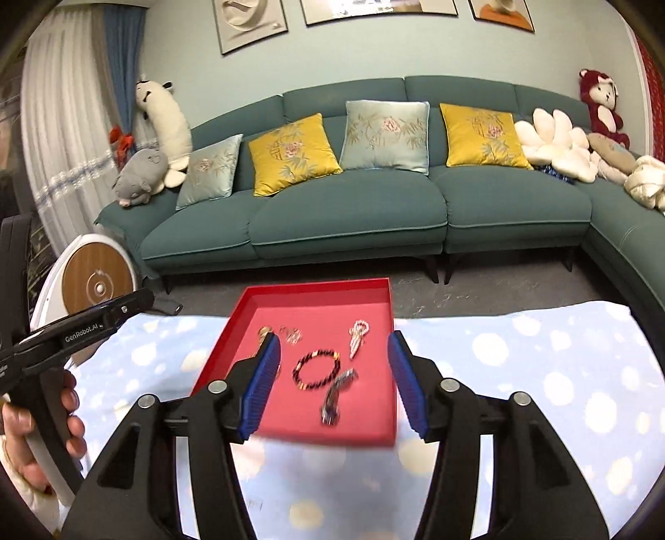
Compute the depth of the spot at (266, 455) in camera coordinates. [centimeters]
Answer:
About 22.2 cm from the camera.
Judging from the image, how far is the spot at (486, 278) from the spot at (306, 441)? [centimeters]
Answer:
Around 99.8 cm, point to point.
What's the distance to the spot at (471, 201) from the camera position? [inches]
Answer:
29.0 in, roughly.
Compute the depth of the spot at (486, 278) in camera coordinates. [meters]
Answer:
Around 0.940 m.
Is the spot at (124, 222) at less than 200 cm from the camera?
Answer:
yes
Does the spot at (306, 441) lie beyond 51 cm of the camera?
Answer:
no
